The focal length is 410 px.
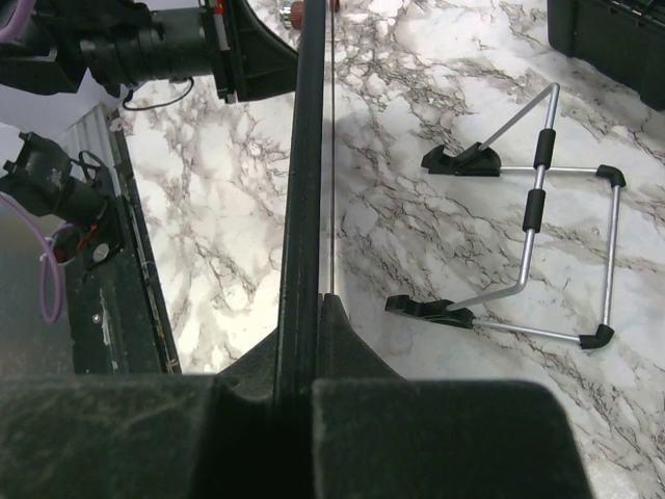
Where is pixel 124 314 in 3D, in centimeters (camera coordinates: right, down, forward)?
(-27.2, 8.1, 52.2)

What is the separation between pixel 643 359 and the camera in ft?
0.941

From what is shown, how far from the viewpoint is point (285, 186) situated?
49.8 cm

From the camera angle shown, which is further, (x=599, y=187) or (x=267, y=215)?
(x=267, y=215)

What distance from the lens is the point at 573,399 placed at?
29.4 centimetres

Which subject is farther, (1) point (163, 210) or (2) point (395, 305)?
(1) point (163, 210)

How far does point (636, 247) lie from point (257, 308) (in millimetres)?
350

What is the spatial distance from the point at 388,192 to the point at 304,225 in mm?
349

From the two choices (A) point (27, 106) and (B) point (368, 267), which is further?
(A) point (27, 106)

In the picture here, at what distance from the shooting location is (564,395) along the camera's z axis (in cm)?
29.8

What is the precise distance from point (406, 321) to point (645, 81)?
0.936 ft

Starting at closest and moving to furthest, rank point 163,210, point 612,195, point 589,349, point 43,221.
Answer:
point 589,349, point 612,195, point 163,210, point 43,221

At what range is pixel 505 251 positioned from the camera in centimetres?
35.8

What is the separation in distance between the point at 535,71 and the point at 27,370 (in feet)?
2.408

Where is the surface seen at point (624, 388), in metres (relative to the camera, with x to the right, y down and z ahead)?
(0.204, 0.096, 0.284)

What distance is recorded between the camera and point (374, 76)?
514mm

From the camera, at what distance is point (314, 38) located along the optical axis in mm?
118

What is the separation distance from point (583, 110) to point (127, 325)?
0.561 metres

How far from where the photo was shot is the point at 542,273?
33.7 cm

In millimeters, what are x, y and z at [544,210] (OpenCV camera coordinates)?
(185, -36, 358)

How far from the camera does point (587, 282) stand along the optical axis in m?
0.321

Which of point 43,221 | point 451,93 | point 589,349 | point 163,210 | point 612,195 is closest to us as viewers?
point 589,349

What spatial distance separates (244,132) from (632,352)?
504 mm
